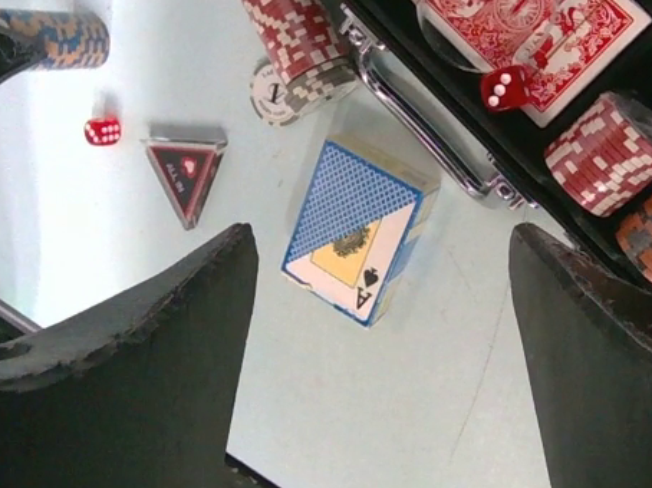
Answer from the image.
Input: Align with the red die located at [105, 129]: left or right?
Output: left
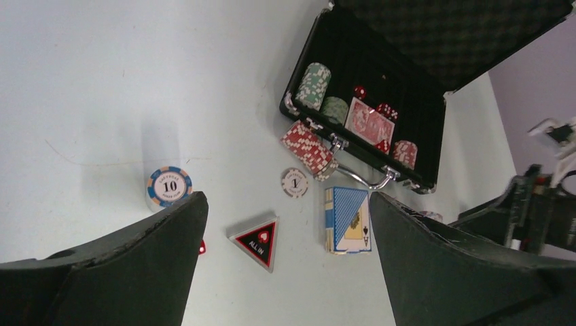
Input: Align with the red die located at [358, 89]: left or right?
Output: right
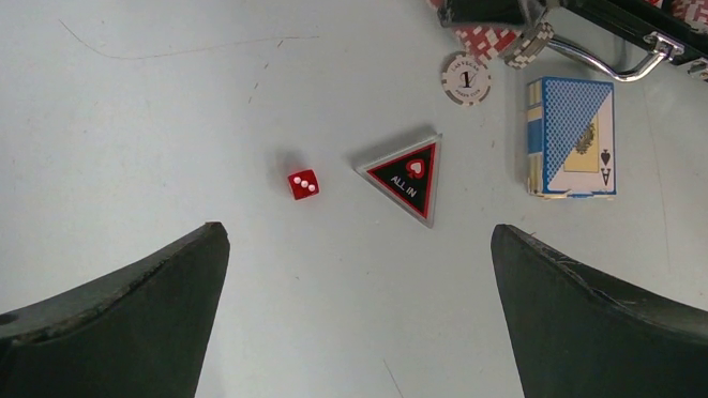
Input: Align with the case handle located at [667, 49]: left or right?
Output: right
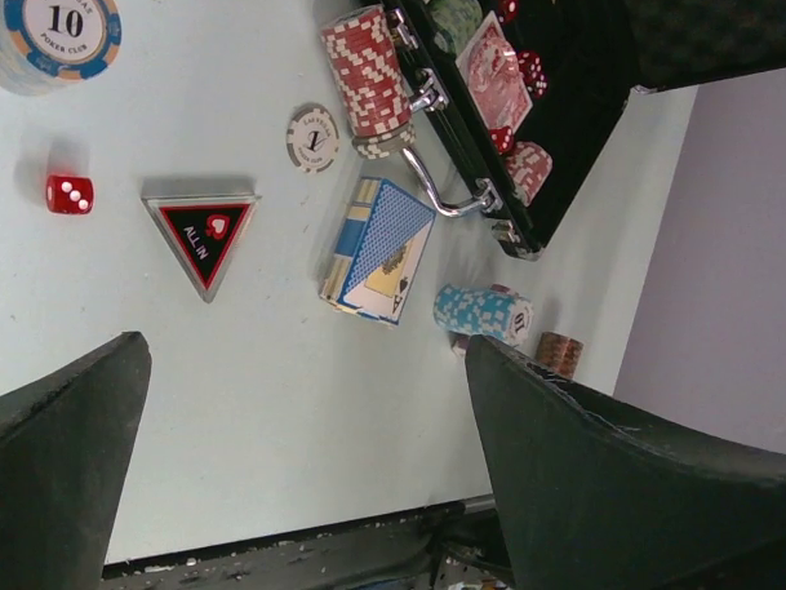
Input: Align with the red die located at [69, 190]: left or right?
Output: left
